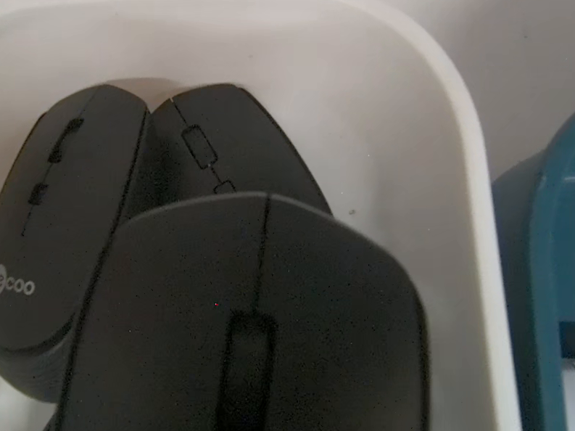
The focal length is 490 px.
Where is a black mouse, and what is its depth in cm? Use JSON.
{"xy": [243, 337], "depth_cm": 7.0}
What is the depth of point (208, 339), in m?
0.070
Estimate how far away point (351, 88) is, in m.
0.157
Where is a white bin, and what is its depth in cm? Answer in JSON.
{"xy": [469, 186], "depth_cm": 12.4}
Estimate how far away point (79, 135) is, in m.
0.160
